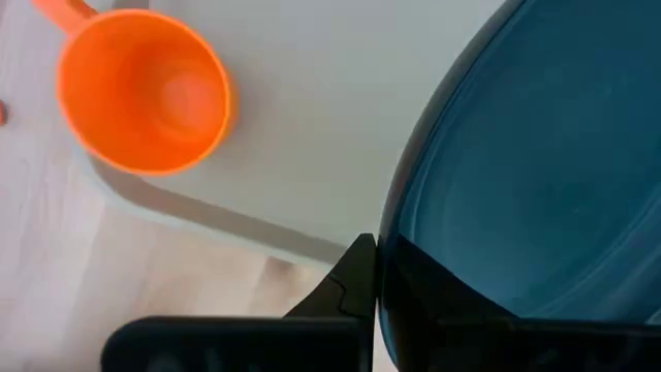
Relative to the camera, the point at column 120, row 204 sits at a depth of 26.9 centimetres.
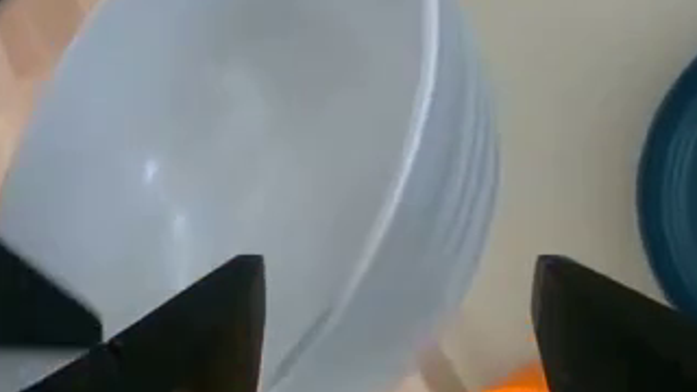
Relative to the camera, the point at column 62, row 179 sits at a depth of 21.1 centimetres.
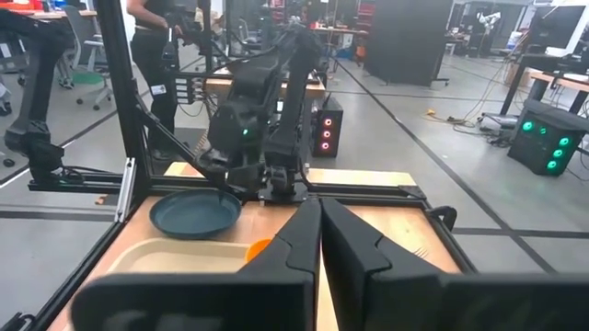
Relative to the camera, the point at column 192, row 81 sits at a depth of 208.4 centimetres.
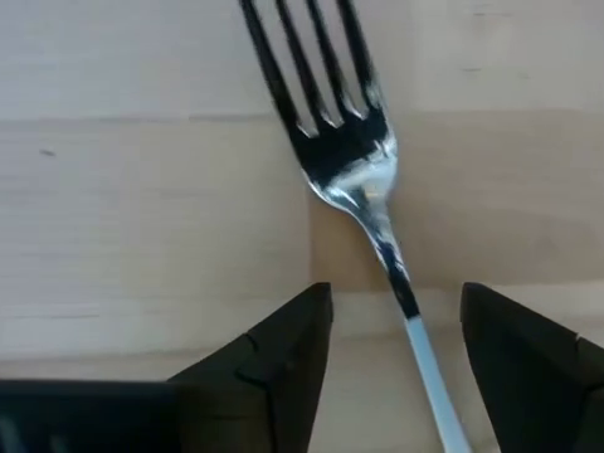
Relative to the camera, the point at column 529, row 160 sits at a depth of 10.7 centimetres.
